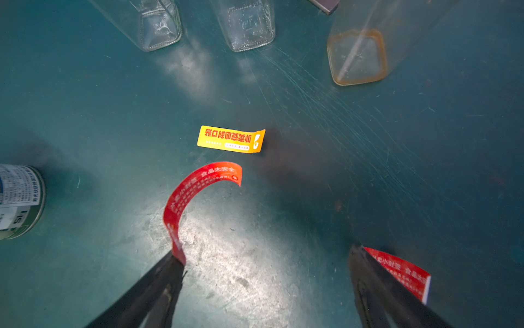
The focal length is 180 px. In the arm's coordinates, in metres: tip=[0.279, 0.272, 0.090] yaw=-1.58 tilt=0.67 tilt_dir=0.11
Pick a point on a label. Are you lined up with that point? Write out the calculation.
Label: pixel (224, 139)
Going straight down, the gripper lands at: (270, 230)
Offset right in the image ≈ -0.048 m
Offset up in the image ≈ 0.084 m
Image right, in the arm's axes = (cos(yaw), sin(yaw)) = (cos(-1.58), sin(-1.58)) = (-0.009, -1.000)
Image up, in the arm's axes = (-sin(yaw), cos(yaw)) = (1.000, -0.009)
Move = offset right × image right + offset up × image up = -0.048 × (-0.009, -1.000) + 0.084 × (1.000, -0.009) = (0.084, 0.047) m
Goal = tip + move = (0.279, 0.272) + (0.084, 0.047) = (0.363, 0.319) m
Distance to move = √(0.084² + 0.047²) = 0.096 m
Lined up (within 0.02 m)? 0.096 ≥ 0.02, so no
